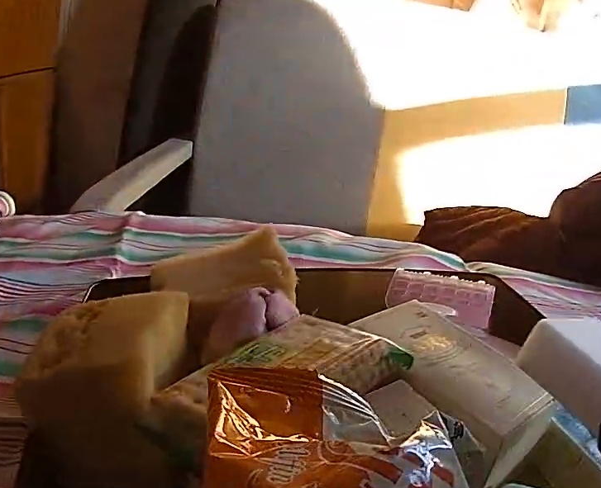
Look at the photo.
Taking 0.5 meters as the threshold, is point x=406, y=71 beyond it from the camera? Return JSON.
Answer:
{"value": true}
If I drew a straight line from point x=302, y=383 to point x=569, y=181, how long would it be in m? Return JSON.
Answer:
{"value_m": 1.027}
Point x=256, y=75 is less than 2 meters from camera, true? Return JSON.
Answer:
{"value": true}
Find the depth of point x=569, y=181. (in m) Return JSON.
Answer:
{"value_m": 0.972}
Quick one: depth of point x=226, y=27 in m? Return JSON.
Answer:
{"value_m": 1.000}
